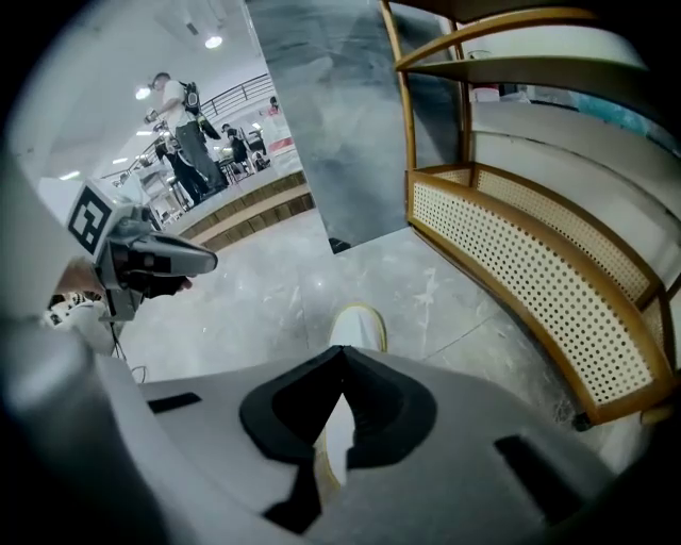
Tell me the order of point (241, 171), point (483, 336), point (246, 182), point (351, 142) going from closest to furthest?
point (483, 336)
point (351, 142)
point (246, 182)
point (241, 171)

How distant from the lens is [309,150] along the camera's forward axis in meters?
0.322

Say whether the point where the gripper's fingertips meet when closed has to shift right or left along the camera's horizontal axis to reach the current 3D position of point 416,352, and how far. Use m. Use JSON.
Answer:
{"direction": "right", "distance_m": 0.142}

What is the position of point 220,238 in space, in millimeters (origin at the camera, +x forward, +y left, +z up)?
(847, 748, 168)

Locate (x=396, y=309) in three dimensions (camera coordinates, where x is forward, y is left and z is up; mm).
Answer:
(323, -118, -92)

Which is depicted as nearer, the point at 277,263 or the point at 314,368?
the point at 314,368

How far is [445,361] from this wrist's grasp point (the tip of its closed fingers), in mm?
245

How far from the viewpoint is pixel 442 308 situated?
0.961ft

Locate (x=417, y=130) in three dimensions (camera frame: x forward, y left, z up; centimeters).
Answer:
(33.4, -21.0, 37.3)

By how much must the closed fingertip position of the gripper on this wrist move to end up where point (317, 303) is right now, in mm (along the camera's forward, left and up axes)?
(282, 52, -42)

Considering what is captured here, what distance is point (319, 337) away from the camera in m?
0.319

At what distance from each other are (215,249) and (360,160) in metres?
1.007

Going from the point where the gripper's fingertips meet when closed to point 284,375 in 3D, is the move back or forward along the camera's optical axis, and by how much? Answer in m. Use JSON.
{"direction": "back", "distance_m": 0.040}

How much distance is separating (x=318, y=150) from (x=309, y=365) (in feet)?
1.358

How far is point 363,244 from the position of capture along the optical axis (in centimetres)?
52.1

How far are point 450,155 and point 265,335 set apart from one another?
0.757 m

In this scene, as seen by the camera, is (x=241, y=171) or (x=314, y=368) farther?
(x=241, y=171)

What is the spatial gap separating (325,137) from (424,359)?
50.2 cm

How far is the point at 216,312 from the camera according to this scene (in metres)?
0.455

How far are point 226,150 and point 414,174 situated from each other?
484.3cm

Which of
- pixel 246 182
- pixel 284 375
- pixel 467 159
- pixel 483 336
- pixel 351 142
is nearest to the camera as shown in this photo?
pixel 284 375

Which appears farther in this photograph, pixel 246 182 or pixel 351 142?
pixel 246 182

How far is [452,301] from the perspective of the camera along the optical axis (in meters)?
0.295

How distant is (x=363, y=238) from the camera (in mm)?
513

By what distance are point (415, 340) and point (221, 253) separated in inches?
40.73

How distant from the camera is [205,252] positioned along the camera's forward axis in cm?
16.4

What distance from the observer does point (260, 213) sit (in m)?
0.846
